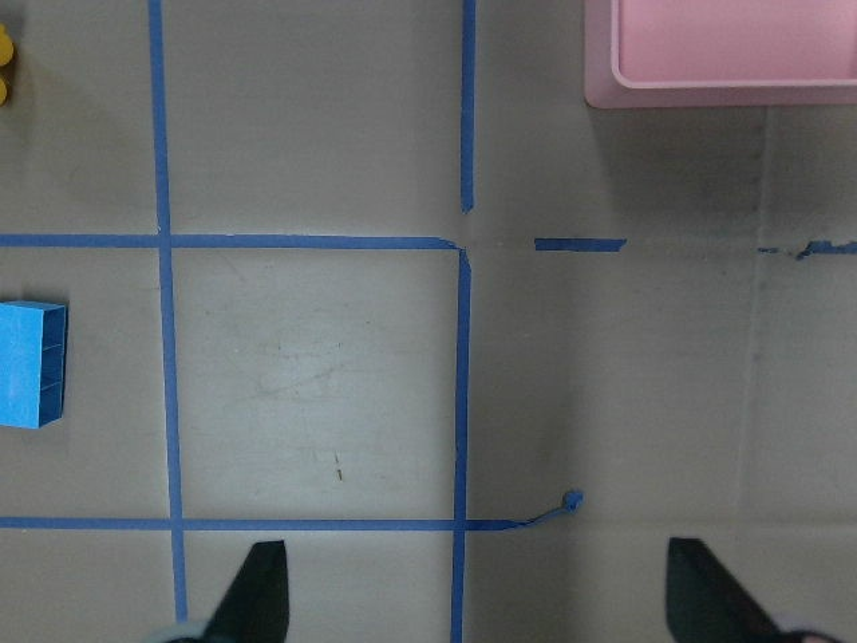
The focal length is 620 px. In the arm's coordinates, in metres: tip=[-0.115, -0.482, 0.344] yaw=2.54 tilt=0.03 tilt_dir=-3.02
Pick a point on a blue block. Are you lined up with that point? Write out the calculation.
Blue block: at (31, 324)
Where the gripper would land: (439, 355)
Gap right in the image ≈ -0.312 m
Gap up in the image ≈ 0.036 m
Image right, in the arm's axes = (cos(yaw), sin(yaw)) = (cos(2.54), sin(2.54)) = (-0.824, 0.566)
Image up, in the arm's axes = (-sin(yaw), cos(yaw)) = (-0.566, -0.824)
Move = gap right · image right + gap up · image up = -0.312 · (-0.824, 0.566) + 0.036 · (-0.566, -0.824) = (0.237, -0.206) m
Target = tip + move = (-0.115, -0.482) + (0.237, -0.206) = (0.122, -0.688) m
Length of the move = √(0.237² + (-0.206)²) = 0.314 m
Lined up (within 0.02 m)? 0.314 ≥ 0.02, so no
